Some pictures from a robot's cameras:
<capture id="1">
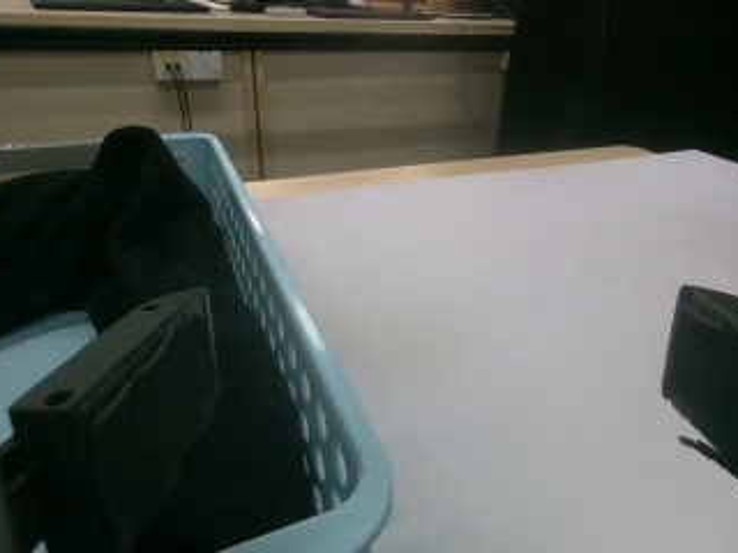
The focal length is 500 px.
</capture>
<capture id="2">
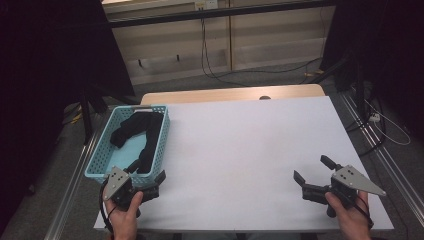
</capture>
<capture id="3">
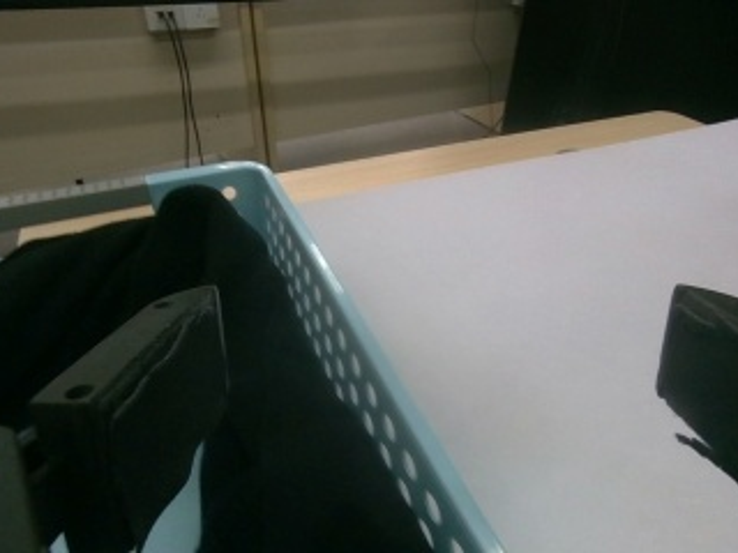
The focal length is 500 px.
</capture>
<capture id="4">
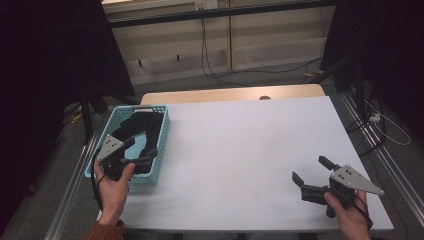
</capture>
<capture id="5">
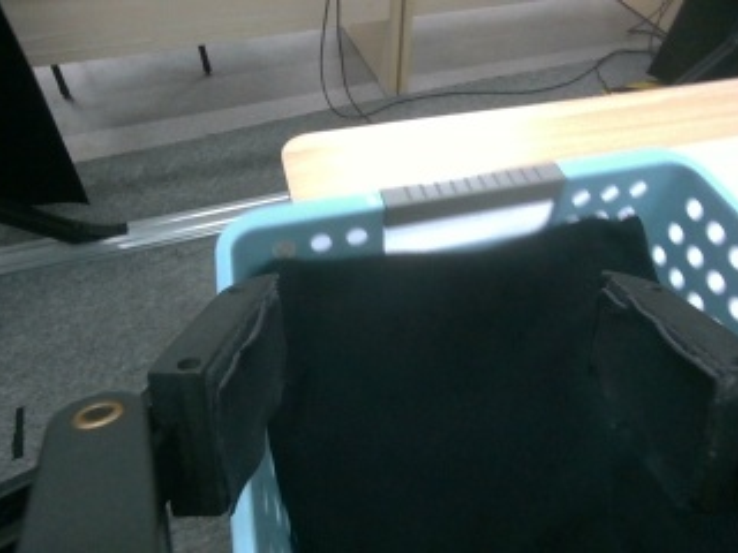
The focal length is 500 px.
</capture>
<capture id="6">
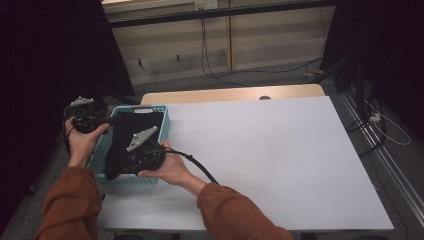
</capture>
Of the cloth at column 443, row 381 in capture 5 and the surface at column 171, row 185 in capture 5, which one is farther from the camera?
The surface at column 171, row 185 in capture 5
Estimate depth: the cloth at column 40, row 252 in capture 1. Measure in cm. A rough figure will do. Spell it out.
Twenty-six centimetres
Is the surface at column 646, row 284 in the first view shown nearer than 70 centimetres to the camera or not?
Yes
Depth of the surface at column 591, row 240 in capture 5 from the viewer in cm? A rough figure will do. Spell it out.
Twenty-three centimetres
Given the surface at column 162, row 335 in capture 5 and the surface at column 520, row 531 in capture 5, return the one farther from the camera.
The surface at column 162, row 335 in capture 5
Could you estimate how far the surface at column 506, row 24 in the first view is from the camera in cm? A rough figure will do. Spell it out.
One hundred seventy-two centimetres
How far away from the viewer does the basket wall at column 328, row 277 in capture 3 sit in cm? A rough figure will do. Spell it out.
Twenty centimetres
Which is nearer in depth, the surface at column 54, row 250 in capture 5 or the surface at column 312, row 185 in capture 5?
The surface at column 312, row 185 in capture 5
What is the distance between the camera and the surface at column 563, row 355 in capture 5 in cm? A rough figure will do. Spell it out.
Twenty-one centimetres
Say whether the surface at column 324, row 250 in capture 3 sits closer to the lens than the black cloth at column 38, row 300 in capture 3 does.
No
